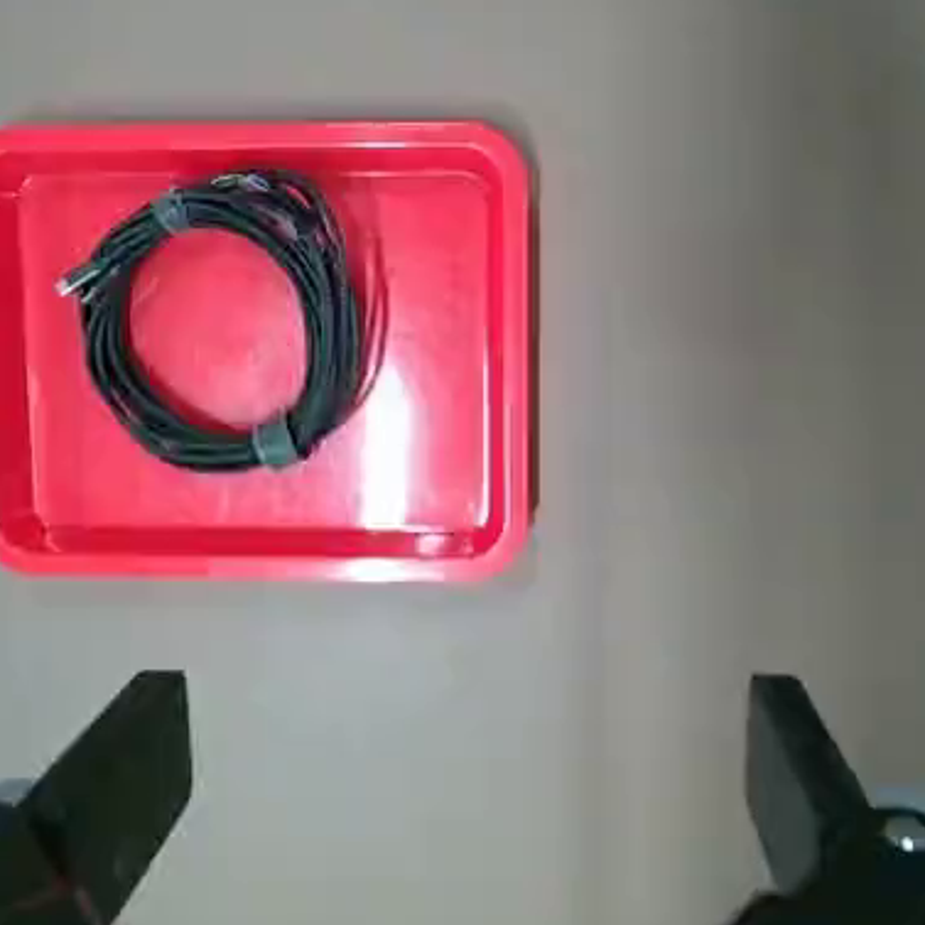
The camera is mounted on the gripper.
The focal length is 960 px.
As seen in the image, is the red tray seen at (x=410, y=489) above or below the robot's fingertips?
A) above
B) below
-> A)
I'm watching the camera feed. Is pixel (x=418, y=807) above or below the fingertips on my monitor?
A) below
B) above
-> A)
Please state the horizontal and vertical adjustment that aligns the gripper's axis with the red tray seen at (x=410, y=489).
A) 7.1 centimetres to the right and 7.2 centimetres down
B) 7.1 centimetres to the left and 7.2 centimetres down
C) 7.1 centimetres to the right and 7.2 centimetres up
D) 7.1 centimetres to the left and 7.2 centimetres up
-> B)
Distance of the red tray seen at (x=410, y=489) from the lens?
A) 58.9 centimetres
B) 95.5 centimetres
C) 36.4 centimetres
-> A)
